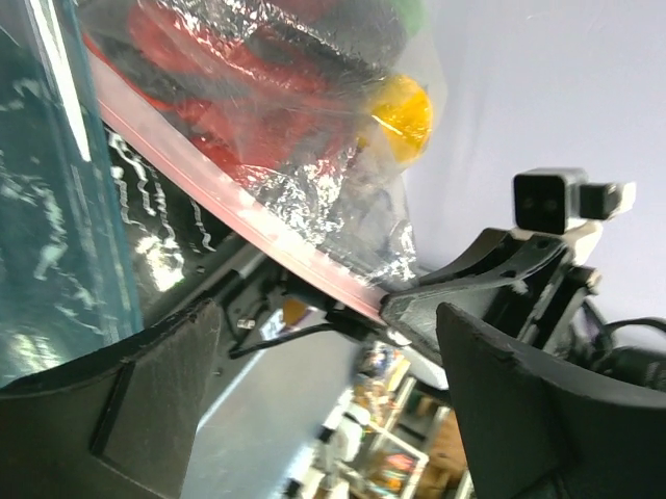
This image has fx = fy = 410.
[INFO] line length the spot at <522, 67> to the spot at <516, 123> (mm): 74
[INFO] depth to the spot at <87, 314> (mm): 253
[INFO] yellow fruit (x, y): <401, 114>
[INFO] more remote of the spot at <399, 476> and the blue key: not in the image
